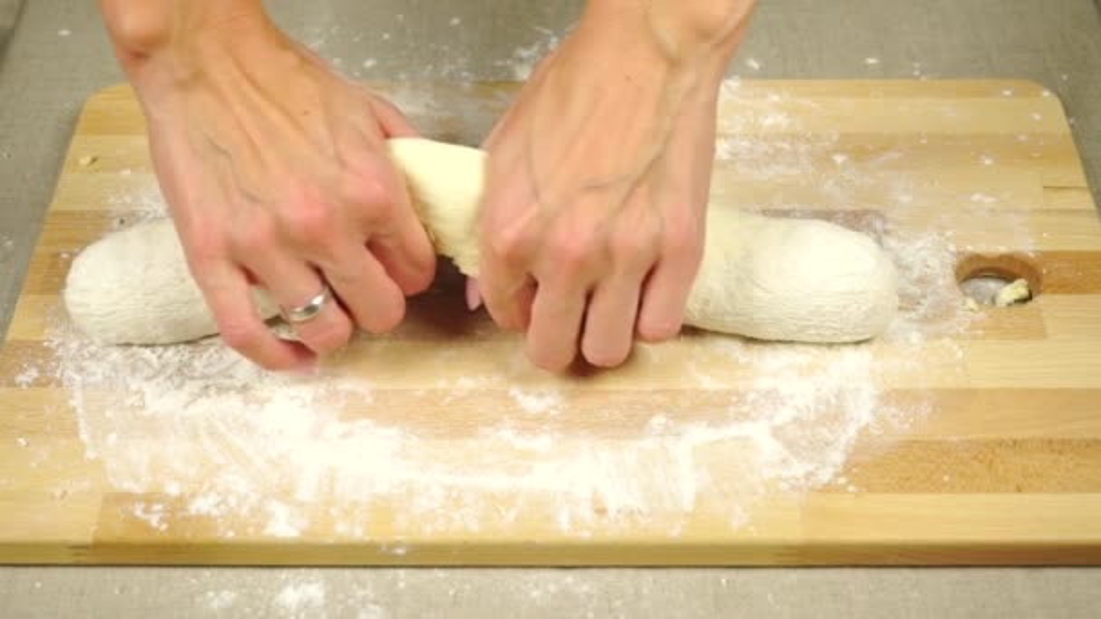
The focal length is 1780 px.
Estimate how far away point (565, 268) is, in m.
0.666
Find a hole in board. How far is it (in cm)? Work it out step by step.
Position in the image: (998, 279)
Edges: (957, 274), (1040, 283)
Size in the image = sqrt((1040 - 957)**2 + (283 - 274)**2) = 83 px
Real size ~ 3.7 cm
Distance = focal length * real size / size in the image = 1780 * 3.7 / 83 = 79.3 cm
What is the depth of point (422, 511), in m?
0.709
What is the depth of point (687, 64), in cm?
67.7
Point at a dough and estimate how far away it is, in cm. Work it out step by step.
Position in the image: (449, 196)
Edges: (73, 268), (891, 268)
Size in the image = 891 - 73 = 818 px
Real size ~ 33.7 cm
Distance = focal length * real size / size in the image = 1780 * 33.7 / 818 = 73.3 cm
